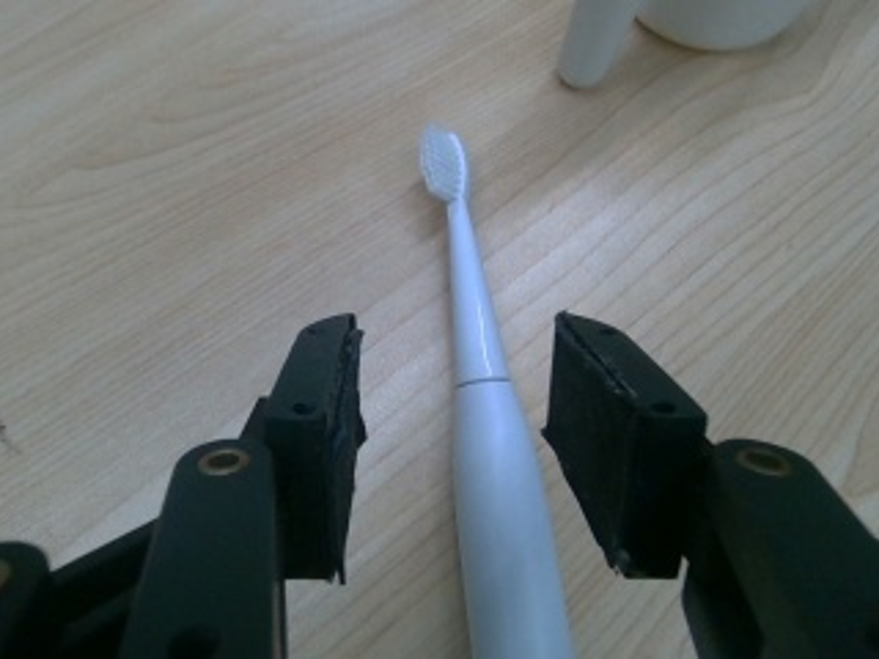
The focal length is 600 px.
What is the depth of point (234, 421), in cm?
17.5
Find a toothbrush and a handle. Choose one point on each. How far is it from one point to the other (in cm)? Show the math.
Toothbrush: pixel (515, 610), depth ≈ 14.2 cm
Handle: pixel (583, 70), depth ≈ 19.9 cm
Difference across the image ≈ 15.8 cm
Depth difference = 19.9 − 14.2 = 5.7 cm
Total distance = √(difference across the image² + depth difference²) = √(15.8² + 5.7²) = 16.8 cm
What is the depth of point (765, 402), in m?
0.175
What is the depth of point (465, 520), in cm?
15.4
